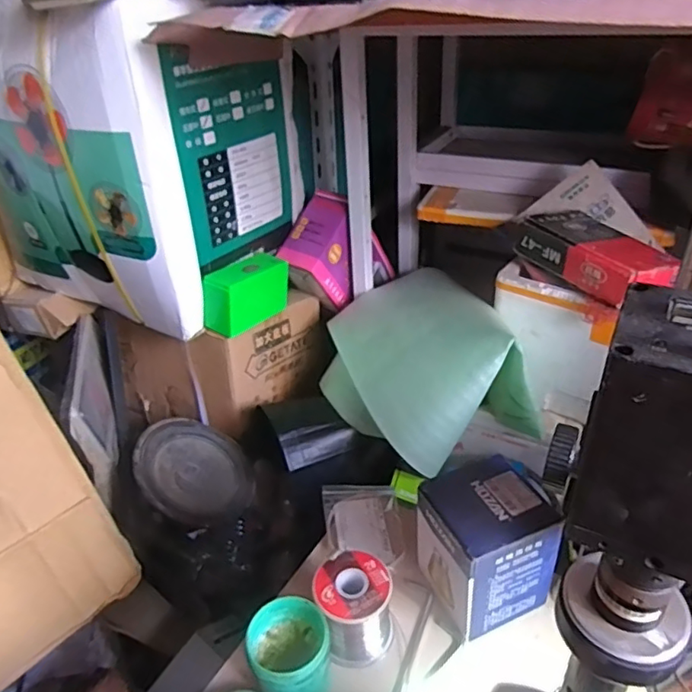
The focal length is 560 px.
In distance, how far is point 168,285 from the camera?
88.8 centimetres

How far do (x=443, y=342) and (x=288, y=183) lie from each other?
1.367 feet

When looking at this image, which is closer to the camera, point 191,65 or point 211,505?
point 191,65

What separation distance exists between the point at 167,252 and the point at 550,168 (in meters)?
0.705

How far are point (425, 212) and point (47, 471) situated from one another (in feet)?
2.519

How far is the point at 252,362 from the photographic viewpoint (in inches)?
39.85

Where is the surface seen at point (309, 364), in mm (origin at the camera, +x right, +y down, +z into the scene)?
(-74, 37, 1134)

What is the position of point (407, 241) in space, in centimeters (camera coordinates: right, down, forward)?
(13.5, -22.8, 123.9)

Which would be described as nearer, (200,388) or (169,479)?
(169,479)

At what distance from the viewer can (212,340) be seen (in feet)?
3.253

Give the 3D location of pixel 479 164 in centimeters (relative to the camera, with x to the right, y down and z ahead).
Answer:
(26.3, -35.7, 111.1)

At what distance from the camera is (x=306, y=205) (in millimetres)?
1073

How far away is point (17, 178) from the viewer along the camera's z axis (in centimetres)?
89.0

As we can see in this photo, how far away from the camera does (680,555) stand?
0.672 ft

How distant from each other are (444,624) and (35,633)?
45.1 centimetres

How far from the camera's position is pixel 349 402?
941 mm

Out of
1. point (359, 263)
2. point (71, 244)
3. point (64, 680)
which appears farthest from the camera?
point (359, 263)

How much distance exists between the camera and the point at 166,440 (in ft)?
3.056

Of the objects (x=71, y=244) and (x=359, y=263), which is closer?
(x=71, y=244)

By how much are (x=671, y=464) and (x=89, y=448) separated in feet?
2.838

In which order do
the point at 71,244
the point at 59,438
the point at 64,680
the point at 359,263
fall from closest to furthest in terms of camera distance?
the point at 59,438 → the point at 64,680 → the point at 71,244 → the point at 359,263

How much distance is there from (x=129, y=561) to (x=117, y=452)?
288 mm

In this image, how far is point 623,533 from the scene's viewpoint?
0.211 metres
